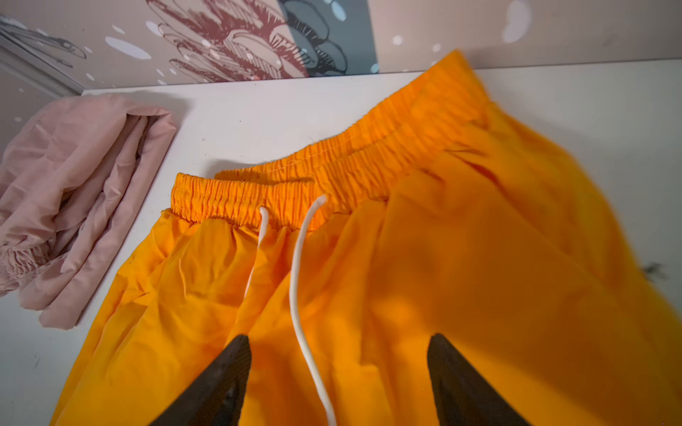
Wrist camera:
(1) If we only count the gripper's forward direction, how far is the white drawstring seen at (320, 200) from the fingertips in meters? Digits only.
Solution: 0.100
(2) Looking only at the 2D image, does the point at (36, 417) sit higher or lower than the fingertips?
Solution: lower
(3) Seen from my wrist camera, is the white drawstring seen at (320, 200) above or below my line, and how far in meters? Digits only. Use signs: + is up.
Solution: 0.013
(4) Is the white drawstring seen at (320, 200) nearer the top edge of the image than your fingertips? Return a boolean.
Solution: true
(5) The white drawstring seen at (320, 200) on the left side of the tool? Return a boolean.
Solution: true
